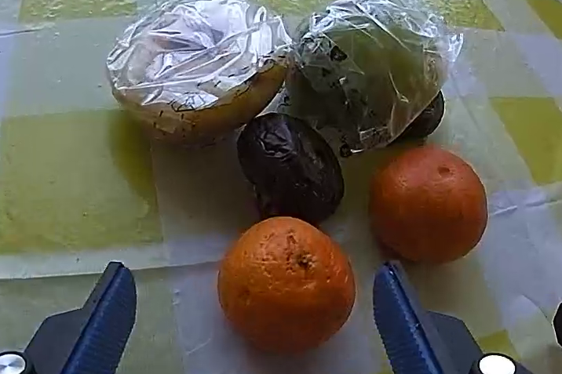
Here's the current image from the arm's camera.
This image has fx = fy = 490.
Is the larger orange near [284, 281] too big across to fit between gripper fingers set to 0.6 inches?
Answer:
yes
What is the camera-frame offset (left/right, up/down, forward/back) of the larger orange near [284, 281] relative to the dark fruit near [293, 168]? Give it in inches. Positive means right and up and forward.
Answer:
[-0.1, -1.1, -0.9]
